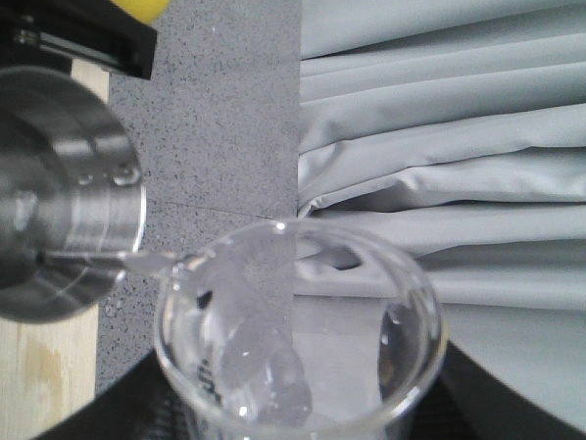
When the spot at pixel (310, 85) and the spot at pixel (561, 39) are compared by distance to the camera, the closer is the spot at pixel (561, 39).
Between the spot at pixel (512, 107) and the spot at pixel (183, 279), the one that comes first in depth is the spot at pixel (183, 279).
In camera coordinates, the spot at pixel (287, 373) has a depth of 115 millimeters.
